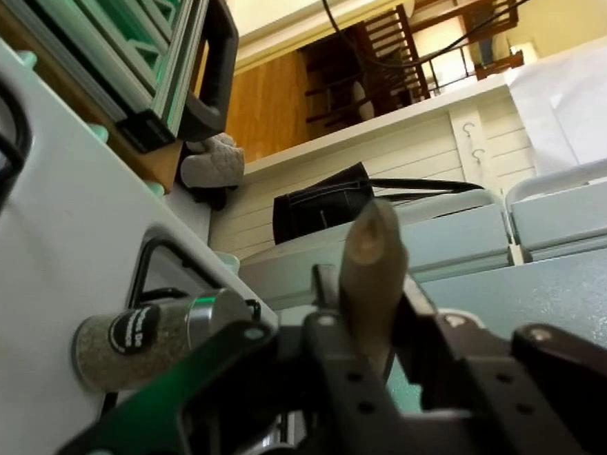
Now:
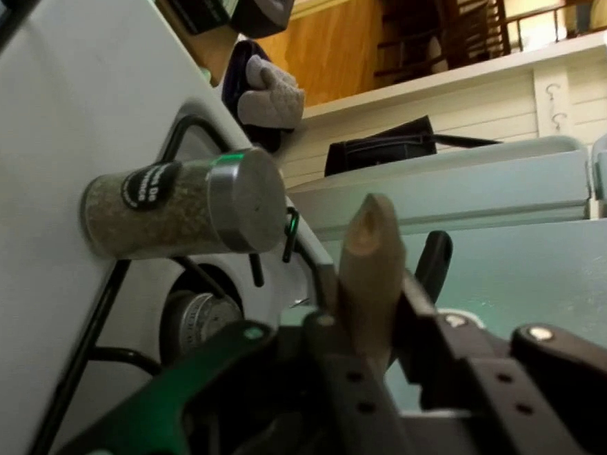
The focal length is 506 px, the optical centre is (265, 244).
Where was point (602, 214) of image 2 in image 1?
[523, 258]
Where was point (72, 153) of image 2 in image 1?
[58, 306]
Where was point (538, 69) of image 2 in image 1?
[452, 110]
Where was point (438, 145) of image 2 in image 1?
[374, 188]
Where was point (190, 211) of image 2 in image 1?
[173, 350]
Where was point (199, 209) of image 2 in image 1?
[181, 346]
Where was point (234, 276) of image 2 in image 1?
hidden
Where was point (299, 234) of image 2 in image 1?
[261, 318]
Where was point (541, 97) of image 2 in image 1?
[460, 135]
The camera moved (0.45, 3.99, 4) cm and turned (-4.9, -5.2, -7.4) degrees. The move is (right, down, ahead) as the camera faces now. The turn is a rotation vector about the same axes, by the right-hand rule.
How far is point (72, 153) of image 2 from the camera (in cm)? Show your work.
Same point in image 1: (58, 306)
Lens distortion: small
Without the rotation = (58, 306) rotated by (4.9, 5.2, 7.4) degrees = (107, 238)
Parallax in y = 238 − 153 = 85 px
Pixels from centre = 238 − 244 = -6 px
Depth = (focal length × move down − pixels from centre × move ahead) ÷ parallax = (506 × 3.99 − (-6) × 4) ÷ 85 = (2018.94 − (-24)) ÷ 85 = 2042.94 ÷ 85 = 24.0 cm
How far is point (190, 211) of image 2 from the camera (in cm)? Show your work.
Same point in image 1: (173, 350)
Lens distortion: small
Without the rotation = (173, 350) rotated by (4.9, 5.2, 7.4) degrees = (211, 295)
Parallax in y = 295 − 211 = 84 px
Pixels from centre = 295 − 244 = 51 px
Depth = (focal length × move down − pixels from centre × move ahead) ÷ parallax = (506 × 3.99 − 51 × 4) ÷ 84 = (2018.94 − 204) ÷ 84 = 1814.94 ÷ 84 = 21.6 cm
